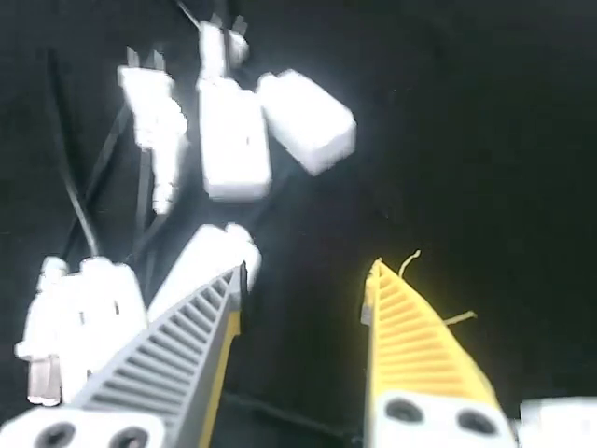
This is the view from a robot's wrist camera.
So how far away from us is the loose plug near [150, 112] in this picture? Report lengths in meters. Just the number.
0.213

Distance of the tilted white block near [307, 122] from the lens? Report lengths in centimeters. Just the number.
21.3

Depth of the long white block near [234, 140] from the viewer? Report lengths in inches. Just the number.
8.2

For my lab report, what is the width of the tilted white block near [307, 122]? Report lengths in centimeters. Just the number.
3.7

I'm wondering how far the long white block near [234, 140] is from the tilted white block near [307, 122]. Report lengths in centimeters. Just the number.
3.8

